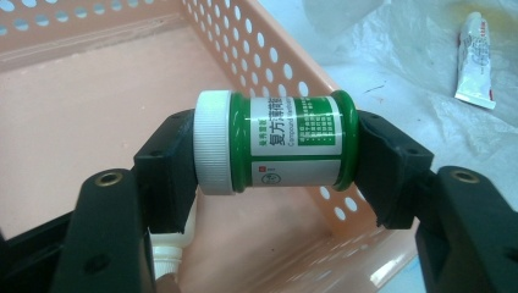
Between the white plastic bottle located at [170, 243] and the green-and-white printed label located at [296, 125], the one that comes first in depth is the green-and-white printed label.
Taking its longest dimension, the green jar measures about 5.1 centimeters.
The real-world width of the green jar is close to 3.1 centimeters.
